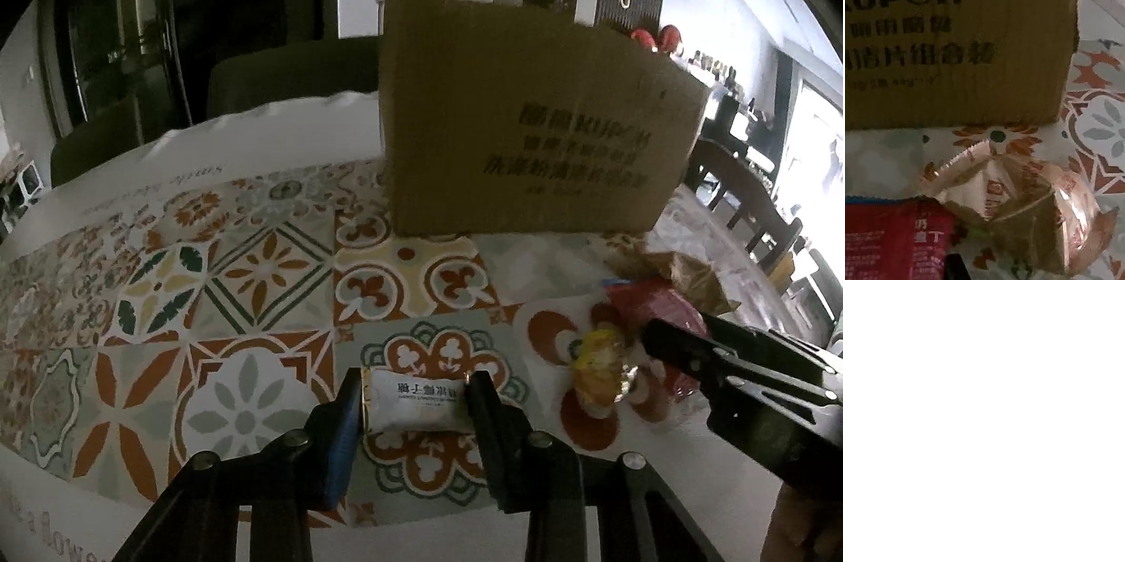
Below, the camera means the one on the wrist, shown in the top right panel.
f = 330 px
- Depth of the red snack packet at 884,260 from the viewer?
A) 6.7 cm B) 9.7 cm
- B)
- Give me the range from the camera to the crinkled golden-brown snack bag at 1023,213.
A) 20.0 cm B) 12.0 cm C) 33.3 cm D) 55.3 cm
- B)
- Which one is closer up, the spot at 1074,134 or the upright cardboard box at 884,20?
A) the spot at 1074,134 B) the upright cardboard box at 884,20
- B)
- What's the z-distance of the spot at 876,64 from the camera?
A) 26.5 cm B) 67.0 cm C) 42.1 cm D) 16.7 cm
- D)
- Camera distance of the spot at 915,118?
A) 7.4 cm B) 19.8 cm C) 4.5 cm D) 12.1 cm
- B)
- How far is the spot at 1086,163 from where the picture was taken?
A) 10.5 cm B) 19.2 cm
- B)
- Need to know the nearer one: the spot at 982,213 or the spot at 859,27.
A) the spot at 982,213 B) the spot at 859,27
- A)
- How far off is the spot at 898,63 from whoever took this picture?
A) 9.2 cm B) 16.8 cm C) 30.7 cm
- B)
